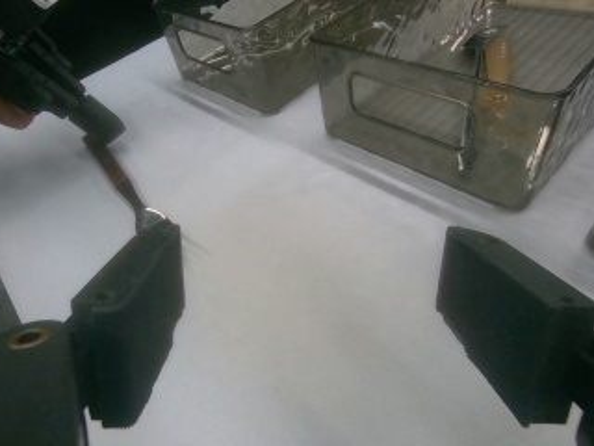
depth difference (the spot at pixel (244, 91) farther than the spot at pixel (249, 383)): 154 millimetres.
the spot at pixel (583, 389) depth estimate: 69 millimetres.
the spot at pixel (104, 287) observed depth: 68 millimetres.
